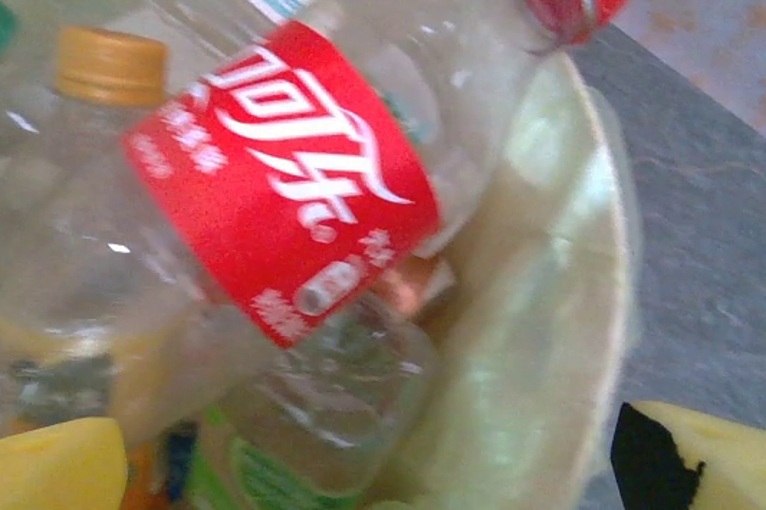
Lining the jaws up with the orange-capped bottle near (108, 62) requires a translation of 3 in to the left and 2 in up.
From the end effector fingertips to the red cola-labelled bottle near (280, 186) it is 2 in.
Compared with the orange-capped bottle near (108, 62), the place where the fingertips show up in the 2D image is lower.
